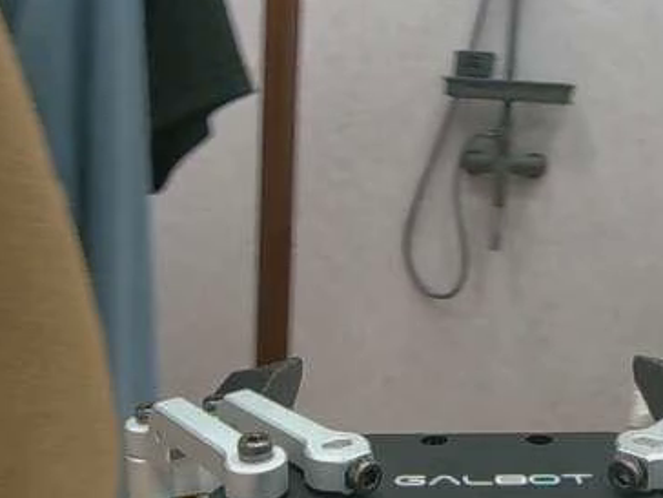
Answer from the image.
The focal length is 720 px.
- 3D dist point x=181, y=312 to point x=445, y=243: 2 ft
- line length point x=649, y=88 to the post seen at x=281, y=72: 3 ft
